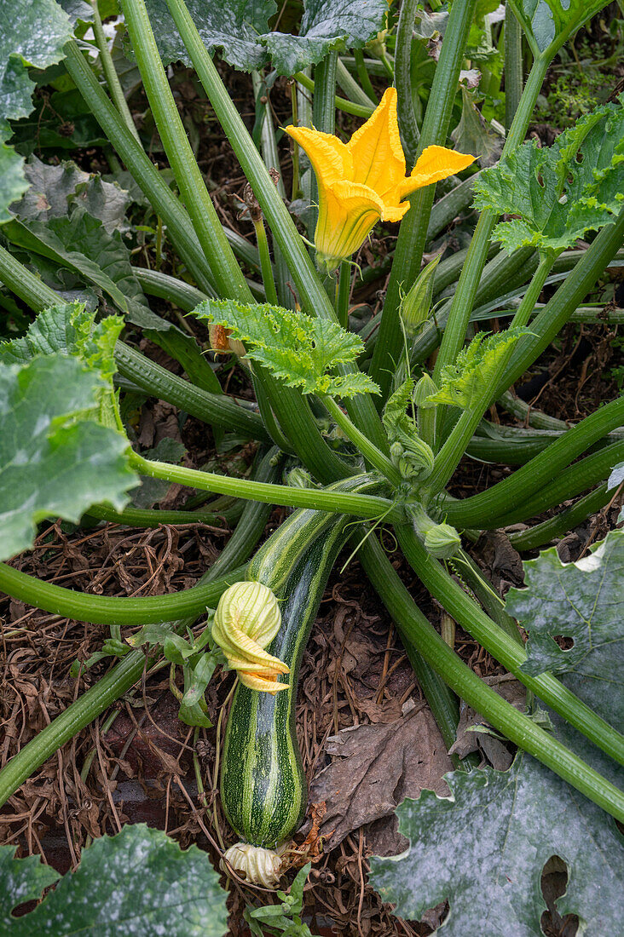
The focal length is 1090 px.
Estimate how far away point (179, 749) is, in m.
0.842
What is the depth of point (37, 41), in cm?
74.1
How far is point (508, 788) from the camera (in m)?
0.726
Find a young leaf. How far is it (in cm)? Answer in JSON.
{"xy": [292, 345], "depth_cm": 70.1}
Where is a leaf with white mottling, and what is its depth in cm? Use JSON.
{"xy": [578, 618], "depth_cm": 70.6}
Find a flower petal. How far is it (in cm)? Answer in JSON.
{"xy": [379, 148], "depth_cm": 76.7}
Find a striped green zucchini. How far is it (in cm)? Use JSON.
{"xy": [271, 717], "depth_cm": 79.7}
